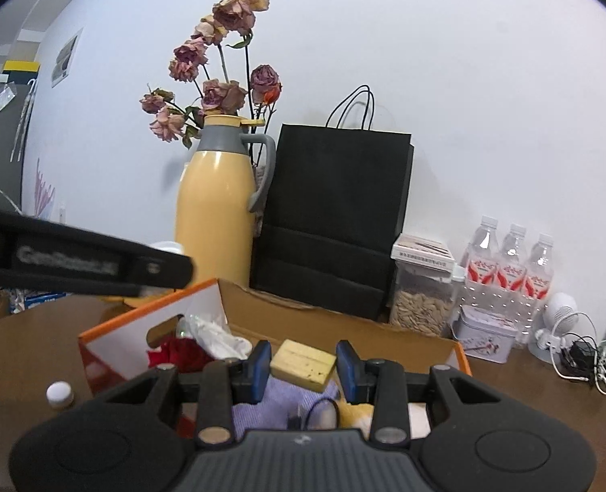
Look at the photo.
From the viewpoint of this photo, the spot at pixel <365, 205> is 496 millimeters away.
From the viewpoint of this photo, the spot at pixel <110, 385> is 184 millimeters away.
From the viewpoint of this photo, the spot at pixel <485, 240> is 491 millimeters away.
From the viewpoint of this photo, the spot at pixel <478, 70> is 464 millimeters away.
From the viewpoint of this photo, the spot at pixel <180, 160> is 814 millimeters away.
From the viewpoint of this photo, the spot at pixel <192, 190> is 454 millimeters away.
